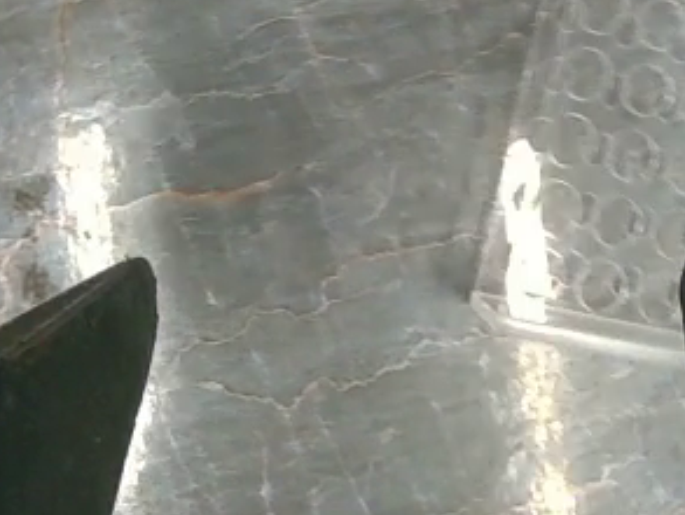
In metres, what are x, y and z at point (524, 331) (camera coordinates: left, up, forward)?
(-0.058, -0.023, 0.289)

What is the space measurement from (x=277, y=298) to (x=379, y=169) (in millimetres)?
49

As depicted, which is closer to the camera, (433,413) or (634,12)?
(634,12)

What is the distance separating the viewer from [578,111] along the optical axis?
27.7 cm

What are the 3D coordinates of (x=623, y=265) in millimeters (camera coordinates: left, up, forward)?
(-89, -3, 286)

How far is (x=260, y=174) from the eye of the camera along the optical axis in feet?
0.895

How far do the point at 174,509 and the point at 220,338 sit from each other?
0.053 m

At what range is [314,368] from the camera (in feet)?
0.933

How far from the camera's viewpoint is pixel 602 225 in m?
0.284

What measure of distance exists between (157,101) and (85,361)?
0.153m

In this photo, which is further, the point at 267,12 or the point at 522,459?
the point at 522,459

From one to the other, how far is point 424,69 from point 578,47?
0.158 ft

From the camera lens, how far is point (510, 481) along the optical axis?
0.974ft

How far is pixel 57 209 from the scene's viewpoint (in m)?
0.269

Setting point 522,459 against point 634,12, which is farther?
point 522,459

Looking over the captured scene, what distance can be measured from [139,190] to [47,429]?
0.531ft

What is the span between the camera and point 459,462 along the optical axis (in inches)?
11.58

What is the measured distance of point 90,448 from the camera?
0.128 metres

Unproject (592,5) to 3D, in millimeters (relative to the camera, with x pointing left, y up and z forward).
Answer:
(-76, 77, 269)

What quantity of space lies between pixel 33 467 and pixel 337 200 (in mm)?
173

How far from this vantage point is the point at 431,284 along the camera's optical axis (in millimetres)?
284
